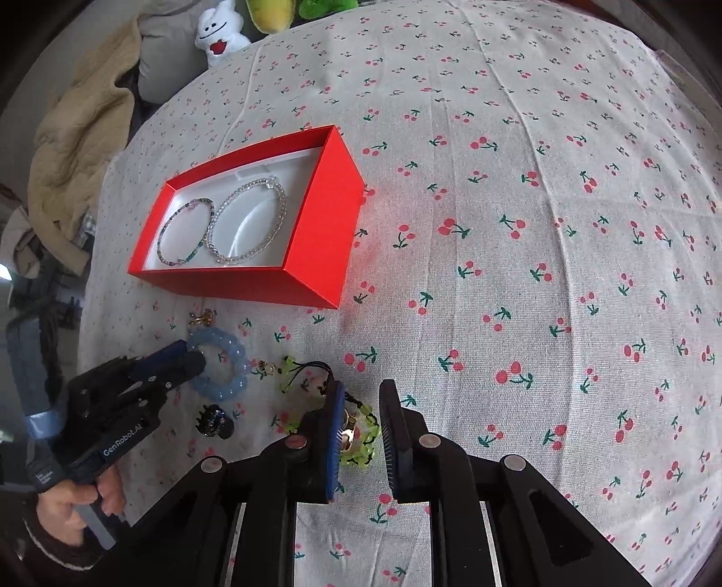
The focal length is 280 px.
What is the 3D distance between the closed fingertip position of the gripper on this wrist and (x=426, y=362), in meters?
0.034

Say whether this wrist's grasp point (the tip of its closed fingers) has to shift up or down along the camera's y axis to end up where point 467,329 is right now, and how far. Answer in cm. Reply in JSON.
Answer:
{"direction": "up", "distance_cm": 3.1}

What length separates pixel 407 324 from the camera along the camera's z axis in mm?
140

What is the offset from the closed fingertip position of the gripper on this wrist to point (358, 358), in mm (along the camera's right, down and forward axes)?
(-3, -15, 16)

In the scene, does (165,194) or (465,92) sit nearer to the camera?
(465,92)

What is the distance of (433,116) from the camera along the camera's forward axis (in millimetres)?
163

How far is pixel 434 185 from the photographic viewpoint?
15.5cm

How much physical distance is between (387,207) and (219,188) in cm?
12.8

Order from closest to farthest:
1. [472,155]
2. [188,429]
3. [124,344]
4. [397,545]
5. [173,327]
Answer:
[397,545], [472,155], [188,429], [173,327], [124,344]

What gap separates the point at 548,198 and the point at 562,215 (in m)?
0.013

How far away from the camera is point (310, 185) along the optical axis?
0.379 feet

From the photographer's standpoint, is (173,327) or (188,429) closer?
(188,429)

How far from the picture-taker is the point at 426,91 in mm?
175

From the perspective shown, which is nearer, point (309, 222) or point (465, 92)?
point (309, 222)

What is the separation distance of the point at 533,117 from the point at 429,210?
0.127 meters

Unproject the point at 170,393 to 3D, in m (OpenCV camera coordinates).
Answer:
(-0.162, 0.064, 0.189)

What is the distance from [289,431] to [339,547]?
0.076 meters

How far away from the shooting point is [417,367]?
0.435 feet

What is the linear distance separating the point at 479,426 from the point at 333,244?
11.8cm

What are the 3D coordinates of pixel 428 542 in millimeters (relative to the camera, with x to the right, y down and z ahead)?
(33, 113, 104)

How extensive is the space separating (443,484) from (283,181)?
0.170 m

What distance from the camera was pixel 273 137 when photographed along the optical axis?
0.211 m

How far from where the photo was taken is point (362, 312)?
0.151 m

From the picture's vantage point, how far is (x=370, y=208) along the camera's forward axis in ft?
0.552

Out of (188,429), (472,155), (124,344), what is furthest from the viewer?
(124,344)

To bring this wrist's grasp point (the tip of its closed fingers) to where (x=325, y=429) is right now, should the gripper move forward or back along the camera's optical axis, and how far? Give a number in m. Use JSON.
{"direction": "back", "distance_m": 0.046}

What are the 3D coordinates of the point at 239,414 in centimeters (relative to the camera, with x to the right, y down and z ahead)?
(-8.1, 6.3, 16.4)
